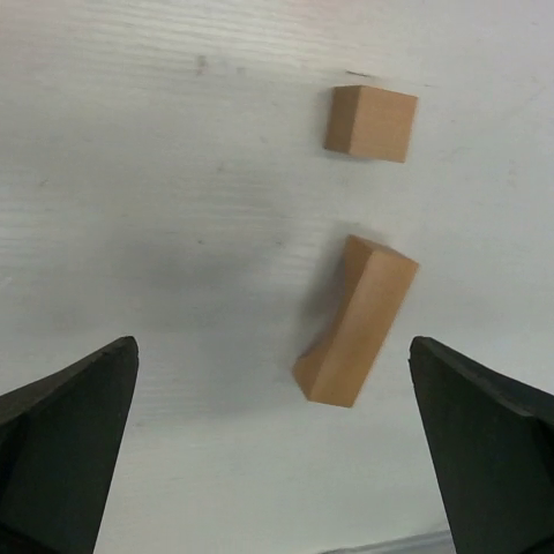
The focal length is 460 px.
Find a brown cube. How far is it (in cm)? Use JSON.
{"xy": [371, 121], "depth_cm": 16.3}
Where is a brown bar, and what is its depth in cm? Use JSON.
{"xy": [356, 335], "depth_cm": 19.2}
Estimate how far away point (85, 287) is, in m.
0.181
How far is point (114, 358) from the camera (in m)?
0.129
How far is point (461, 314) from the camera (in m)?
0.237
